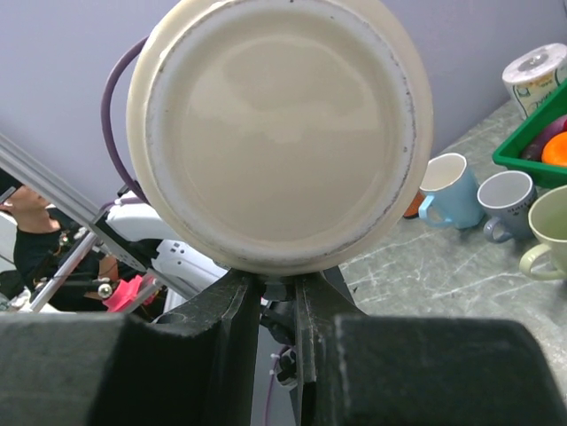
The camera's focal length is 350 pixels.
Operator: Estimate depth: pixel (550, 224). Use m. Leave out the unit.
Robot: 0.439
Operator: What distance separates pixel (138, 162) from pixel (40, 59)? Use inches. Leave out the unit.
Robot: 27.0
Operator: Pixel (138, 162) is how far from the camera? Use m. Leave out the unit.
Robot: 0.097
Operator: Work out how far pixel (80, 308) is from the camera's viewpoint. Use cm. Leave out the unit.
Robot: 139.2
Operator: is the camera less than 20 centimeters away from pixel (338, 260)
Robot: yes
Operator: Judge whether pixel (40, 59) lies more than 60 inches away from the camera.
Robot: no
